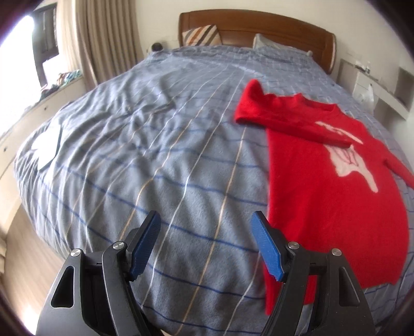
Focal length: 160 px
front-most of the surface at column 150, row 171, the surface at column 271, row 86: the surface at column 150, row 171
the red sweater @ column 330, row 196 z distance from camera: 0.15 metres
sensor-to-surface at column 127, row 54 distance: 1.55 metres
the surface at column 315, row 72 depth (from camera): 0.81 metres
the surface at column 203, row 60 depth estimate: 0.79 metres
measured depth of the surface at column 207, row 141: 0.23 metres
